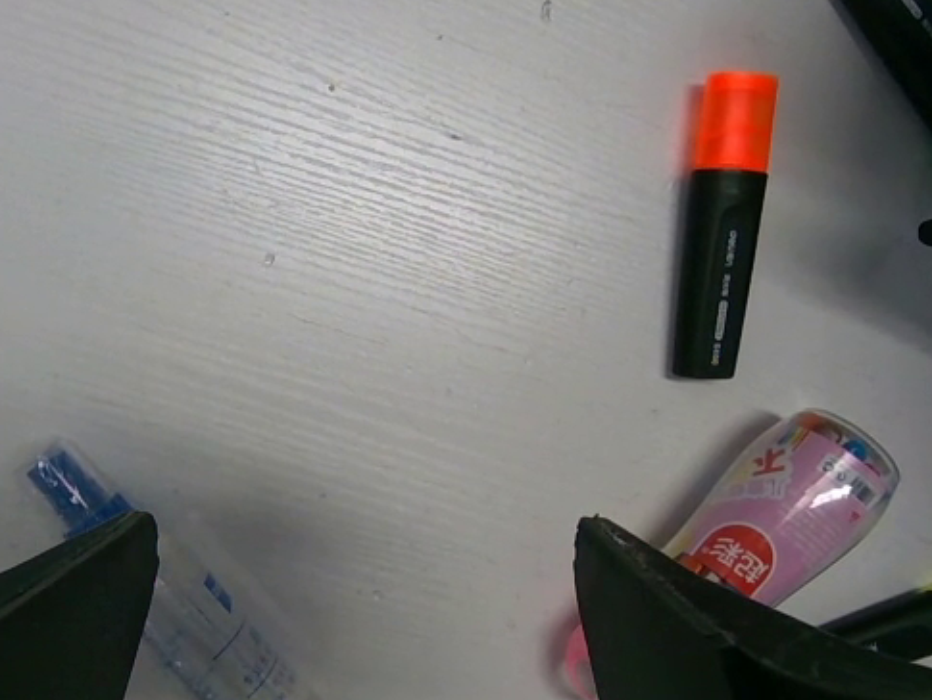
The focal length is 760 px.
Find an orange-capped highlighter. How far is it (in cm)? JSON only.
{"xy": [725, 191], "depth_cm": 25.9}
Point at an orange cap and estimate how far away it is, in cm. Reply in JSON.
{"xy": [738, 99], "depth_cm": 25.4}
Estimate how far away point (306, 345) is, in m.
0.26
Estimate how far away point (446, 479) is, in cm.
27.4
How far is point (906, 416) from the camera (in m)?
0.31
